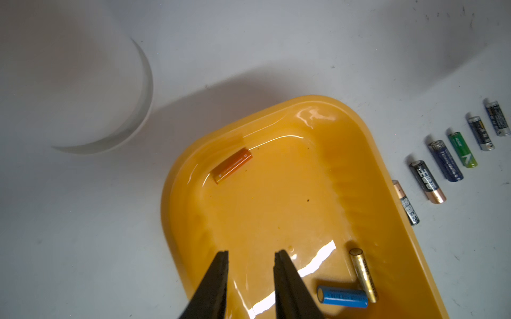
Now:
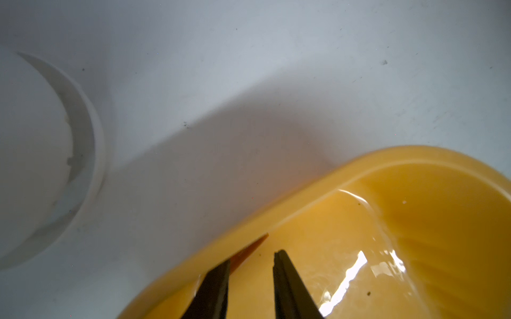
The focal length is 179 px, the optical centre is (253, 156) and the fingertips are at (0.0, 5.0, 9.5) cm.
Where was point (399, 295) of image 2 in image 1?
[326, 203]
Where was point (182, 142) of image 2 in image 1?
[203, 97]
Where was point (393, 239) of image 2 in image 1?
[324, 169]
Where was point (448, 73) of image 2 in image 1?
[369, 79]
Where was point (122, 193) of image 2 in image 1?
[162, 122]
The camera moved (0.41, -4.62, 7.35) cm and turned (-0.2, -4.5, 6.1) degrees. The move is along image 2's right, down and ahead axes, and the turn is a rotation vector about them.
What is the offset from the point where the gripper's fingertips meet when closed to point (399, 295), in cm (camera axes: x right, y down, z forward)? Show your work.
Same point in image 1: (326, 203)
Lens distortion: small
Corrected for the turn = (326, 203) rotated by (0.2, 4.5, -6.1) degrees = (348, 195)
Parallax in y = 195 - 295 = -100 px
Pixels from centre = 195 - 156 = 39 px
Depth = (focal length * move down - pixels from centre * move ahead) / parallax = (179 * (-4.62) - 39 * 7.35) / (-100) = (-826.98 - 286.65) / (-100) = -1113.63 / (-100) = 11.1 cm
Right of the camera ≈ 9.1 cm
Down from the camera ≈ 8.1 cm
From the fingertips = (right, down, depth) - fingertips = (9.1, 8.1, 11.1) - (0.0, 5.0, 9.5) = (9.1, 3.1, 1.6) cm
Between the fingers? no
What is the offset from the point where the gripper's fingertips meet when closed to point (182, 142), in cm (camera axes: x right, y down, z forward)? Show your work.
Same point in image 1: (203, 97)
Lens distortion: small, but non-square pixels can throw off triangulation
Depth ≈ 12.1 cm
Right of the camera = (x - centre x) * depth / focal length = (182 - 253) * 12.1 / 179 = -4.8 cm
Down from the camera = (y - centre y) * depth / focal length = (142 - 156) * 12.1 / 179 = -0.9 cm
From the fingertips = (right, down, depth) - fingertips = (-4.8, -0.9, 12.1) - (0.0, 5.0, 9.5) = (-4.8, -5.9, 2.6) cm
Between the fingers? no
